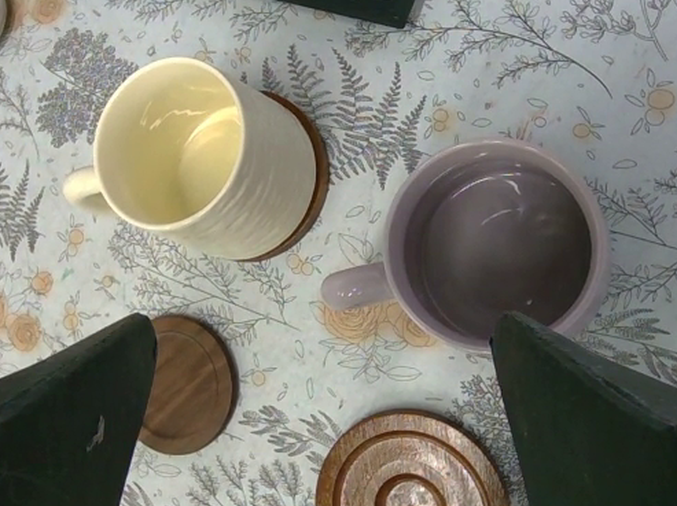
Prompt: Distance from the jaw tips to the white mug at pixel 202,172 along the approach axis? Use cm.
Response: Roughly 20 centimeters ahead of the tips.

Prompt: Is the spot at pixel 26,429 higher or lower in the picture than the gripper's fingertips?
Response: In the picture, the spot at pixel 26,429 appears lower than the gripper's fingertips.

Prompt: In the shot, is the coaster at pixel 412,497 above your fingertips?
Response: No.

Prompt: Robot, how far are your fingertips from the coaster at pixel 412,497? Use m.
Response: 0.23 meters.

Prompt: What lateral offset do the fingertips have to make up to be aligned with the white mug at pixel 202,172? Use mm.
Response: Just about 79 millimeters left.

